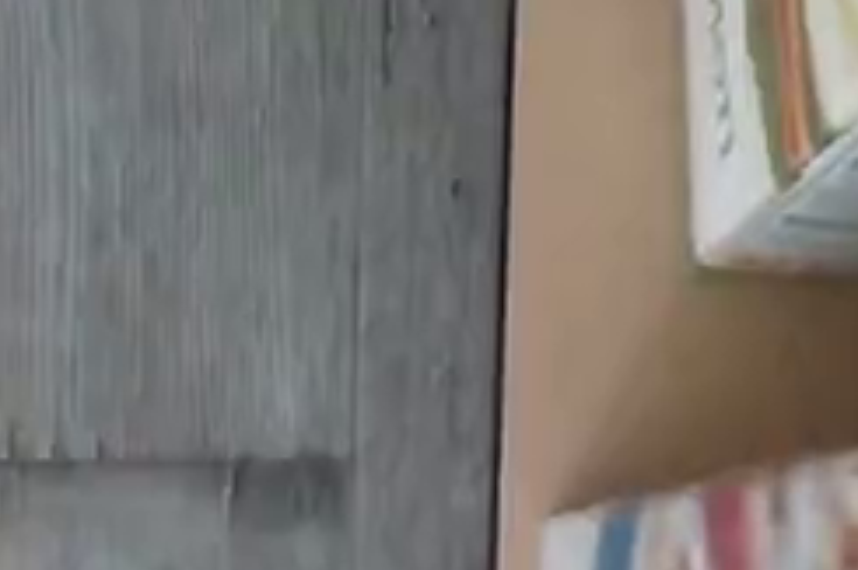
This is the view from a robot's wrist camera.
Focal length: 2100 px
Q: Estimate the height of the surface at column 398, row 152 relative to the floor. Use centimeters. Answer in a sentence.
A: Its height is 0.0 cm.
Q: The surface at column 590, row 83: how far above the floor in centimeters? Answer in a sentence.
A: It's 7.9 cm up.
